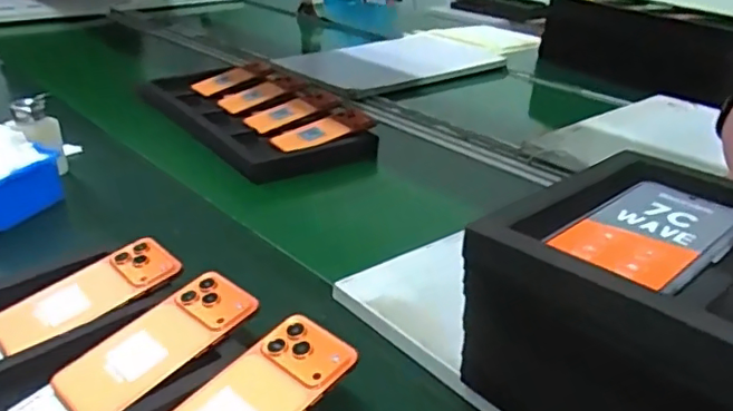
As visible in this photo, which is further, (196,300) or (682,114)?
(682,114)

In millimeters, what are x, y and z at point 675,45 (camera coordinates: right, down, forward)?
(671, -349, 1401)

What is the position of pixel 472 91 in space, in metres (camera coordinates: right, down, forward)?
(0.236, -0.254, 1.423)

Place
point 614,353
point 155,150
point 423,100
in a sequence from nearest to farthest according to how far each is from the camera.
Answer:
point 614,353 < point 155,150 < point 423,100

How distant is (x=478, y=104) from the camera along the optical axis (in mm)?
1407

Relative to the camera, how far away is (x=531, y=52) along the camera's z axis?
1715 millimetres

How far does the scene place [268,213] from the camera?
925 millimetres

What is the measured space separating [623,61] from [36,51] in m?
1.54

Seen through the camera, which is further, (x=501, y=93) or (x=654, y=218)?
(x=501, y=93)

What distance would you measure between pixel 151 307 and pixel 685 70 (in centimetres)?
128.6

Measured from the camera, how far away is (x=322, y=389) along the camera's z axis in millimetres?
460

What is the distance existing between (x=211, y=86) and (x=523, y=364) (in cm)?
96.6

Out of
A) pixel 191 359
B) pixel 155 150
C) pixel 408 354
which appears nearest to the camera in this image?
pixel 191 359

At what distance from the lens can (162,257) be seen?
1.989 ft

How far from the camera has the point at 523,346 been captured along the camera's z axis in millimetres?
424

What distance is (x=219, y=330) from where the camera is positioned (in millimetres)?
524

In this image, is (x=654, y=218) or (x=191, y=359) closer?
(x=654, y=218)

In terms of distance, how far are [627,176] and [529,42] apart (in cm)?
133.0

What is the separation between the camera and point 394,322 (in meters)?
0.57

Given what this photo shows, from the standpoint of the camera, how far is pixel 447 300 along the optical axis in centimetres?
58.9

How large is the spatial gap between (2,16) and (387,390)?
1.70m

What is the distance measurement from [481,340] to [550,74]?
4.073 feet

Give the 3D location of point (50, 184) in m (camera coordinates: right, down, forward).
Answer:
(-0.397, -0.027, 0.782)
